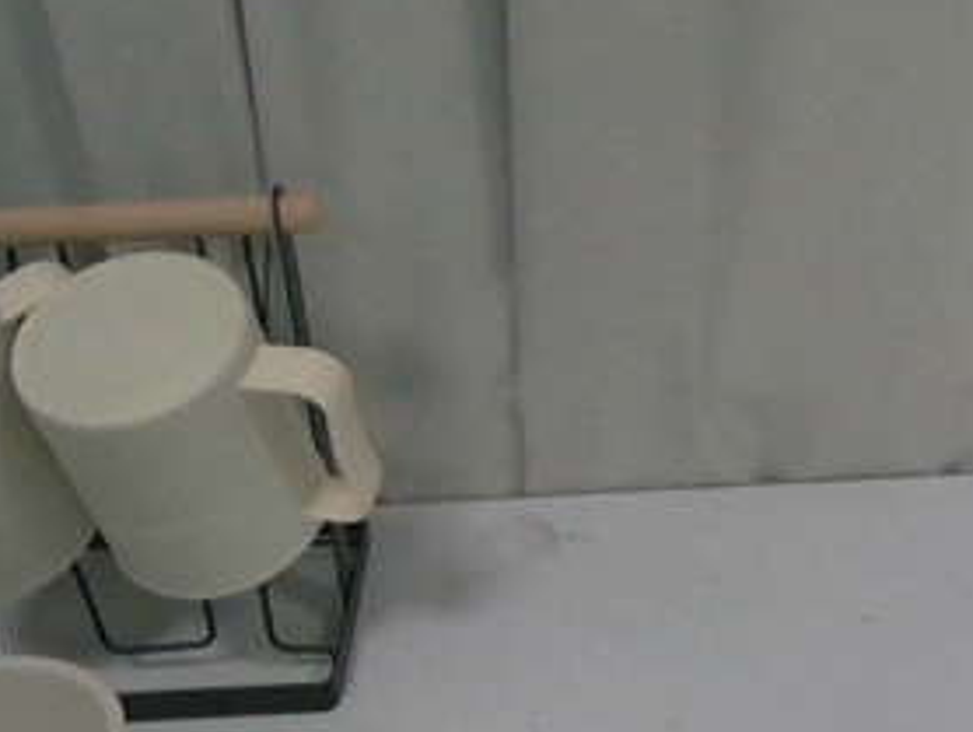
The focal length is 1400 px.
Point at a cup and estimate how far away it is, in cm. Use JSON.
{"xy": [159, 397], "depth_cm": 41.9}
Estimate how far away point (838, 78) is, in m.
0.53
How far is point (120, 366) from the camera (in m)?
0.43
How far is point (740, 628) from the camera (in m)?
0.56
